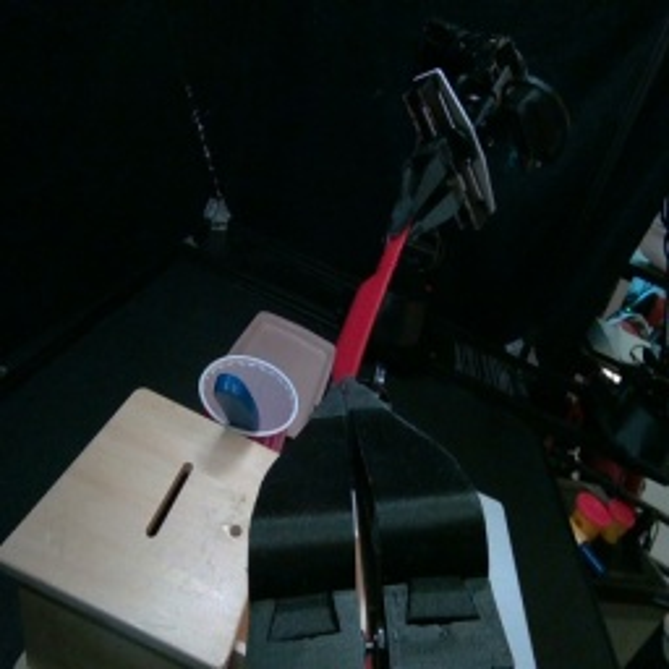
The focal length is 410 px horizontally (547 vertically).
how far is the spot at pixel 273,623 from the spot at pixel 442,599 in real life
Answer in centimetres.
Answer: Approximately 3.0 centimetres.
distance from camera to the spot at pixel 273,623 in centimetres?
Answer: Approximately 7.1 centimetres.
What is the depth value of the spot at pixel 442,599 in centimetres?
Answer: Approximately 7.3 centimetres.
